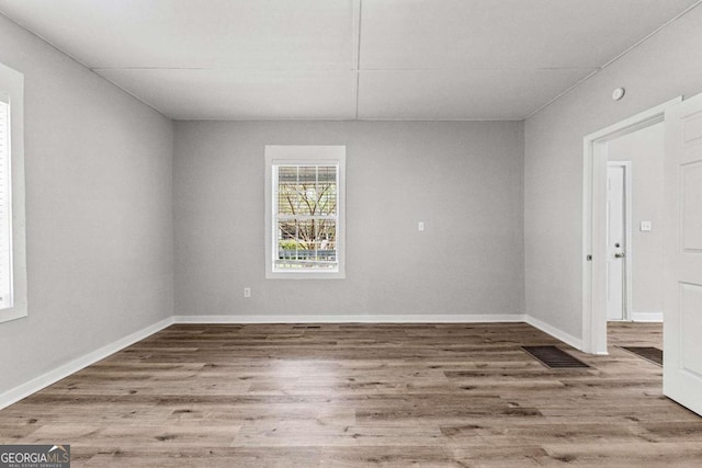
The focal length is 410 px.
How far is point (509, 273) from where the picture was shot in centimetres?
535

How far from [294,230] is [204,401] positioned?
284cm

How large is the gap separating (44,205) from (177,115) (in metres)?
2.37

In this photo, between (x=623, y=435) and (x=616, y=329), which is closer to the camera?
(x=623, y=435)

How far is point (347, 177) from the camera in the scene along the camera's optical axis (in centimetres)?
531

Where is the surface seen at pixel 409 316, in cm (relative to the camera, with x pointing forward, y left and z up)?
(533, -77, -107)

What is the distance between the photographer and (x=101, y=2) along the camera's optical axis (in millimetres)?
2596

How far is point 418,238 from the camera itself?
5.34m

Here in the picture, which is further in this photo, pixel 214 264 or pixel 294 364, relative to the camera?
pixel 214 264

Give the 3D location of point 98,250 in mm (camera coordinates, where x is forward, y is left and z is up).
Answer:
(3775, 2338, -152)

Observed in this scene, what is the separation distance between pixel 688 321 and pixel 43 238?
4.57 metres

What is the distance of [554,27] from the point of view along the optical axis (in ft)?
9.66

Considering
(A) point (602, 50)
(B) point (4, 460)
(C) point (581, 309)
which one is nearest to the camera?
(B) point (4, 460)

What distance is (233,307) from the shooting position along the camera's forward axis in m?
5.33

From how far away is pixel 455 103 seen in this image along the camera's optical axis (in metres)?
4.65

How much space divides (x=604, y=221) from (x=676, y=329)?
1377mm

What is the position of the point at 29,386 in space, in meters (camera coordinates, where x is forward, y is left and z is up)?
(2.93, 2.31, -1.09)

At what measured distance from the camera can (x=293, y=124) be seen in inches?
209

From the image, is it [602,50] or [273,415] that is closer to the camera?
[273,415]

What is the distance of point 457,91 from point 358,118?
56.1 inches

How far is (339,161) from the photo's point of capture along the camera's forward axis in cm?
530

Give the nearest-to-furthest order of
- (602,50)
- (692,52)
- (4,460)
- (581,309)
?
(4,460)
(692,52)
(602,50)
(581,309)

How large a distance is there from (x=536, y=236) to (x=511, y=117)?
1546mm
